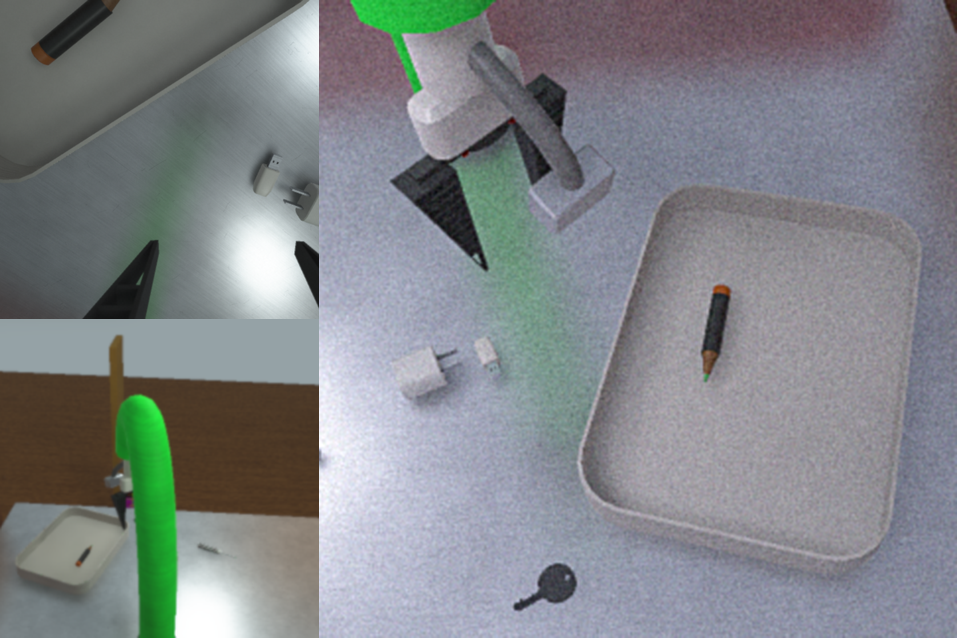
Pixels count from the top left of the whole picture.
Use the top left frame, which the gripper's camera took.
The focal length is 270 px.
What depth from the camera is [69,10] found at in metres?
0.205

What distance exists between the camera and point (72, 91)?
0.222m

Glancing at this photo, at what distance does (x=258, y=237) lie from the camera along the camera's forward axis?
240 millimetres

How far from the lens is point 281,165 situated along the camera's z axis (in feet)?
0.712

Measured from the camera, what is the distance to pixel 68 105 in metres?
0.226

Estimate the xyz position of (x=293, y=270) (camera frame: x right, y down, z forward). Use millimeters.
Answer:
(129, 107, 245)

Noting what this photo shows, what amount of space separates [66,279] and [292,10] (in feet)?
0.979

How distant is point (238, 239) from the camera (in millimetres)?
244

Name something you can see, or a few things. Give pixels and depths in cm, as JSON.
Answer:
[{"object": "plug", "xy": [267, 175], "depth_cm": 20.9}, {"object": "marker", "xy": [72, 30], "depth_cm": 19.5}]

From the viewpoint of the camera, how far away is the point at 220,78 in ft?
0.670

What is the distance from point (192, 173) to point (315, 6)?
0.155 metres

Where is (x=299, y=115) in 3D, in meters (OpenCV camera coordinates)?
(0.111, -0.035, 0.202)

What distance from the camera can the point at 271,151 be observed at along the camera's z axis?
21.5 centimetres

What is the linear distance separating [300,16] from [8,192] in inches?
10.94
